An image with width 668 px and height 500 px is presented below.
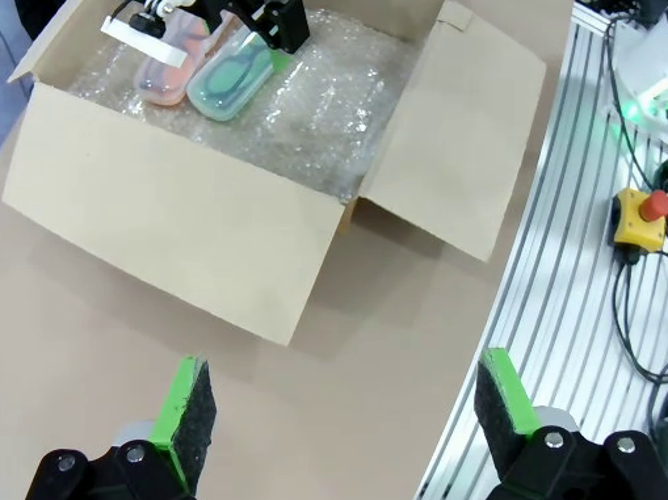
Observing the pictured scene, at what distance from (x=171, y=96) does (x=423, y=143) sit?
0.279 meters

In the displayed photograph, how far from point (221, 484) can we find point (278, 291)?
19.7cm

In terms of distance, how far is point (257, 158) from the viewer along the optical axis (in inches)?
18.62

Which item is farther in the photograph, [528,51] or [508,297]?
[508,297]

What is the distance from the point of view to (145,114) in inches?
18.78

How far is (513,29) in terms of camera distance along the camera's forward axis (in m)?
0.542

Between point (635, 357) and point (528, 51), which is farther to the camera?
point (635, 357)

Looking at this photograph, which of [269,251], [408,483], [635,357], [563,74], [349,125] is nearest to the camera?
[269,251]

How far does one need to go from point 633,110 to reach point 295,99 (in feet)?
1.956

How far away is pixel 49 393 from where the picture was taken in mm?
408

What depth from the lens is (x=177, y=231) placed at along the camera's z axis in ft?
1.258

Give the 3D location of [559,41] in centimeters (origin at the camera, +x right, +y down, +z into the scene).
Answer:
(30.2, -27.6, 54.3)

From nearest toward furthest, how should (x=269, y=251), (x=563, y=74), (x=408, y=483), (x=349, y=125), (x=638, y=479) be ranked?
1. (x=638, y=479)
2. (x=269, y=251)
3. (x=408, y=483)
4. (x=349, y=125)
5. (x=563, y=74)

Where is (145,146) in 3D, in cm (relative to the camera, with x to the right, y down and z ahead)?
(-16.3, -8.8, 38.0)

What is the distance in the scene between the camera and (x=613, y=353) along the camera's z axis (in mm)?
593

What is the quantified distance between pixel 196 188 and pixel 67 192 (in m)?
0.135

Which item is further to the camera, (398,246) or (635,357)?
(635,357)

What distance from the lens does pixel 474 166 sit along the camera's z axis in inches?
15.57

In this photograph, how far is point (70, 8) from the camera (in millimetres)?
408

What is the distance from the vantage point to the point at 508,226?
1.570 feet

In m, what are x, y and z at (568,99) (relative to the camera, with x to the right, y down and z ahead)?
(0.389, -0.247, 0.694)

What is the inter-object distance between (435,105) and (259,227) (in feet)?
0.608

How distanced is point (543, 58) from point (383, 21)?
0.215 meters
